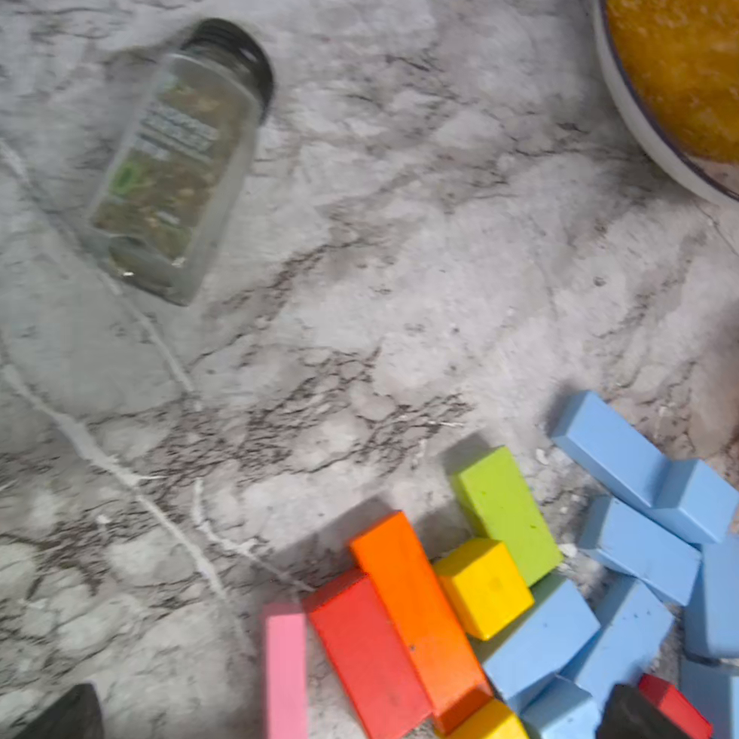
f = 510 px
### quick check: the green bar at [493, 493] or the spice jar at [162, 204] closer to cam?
The spice jar

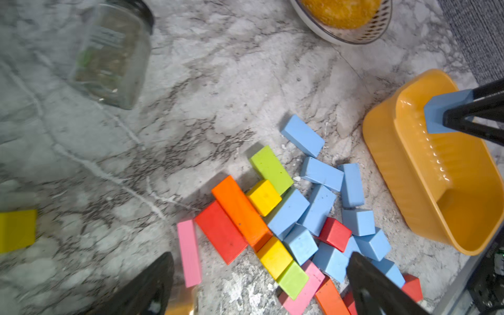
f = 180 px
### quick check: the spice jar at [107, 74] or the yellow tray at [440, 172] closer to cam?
The spice jar

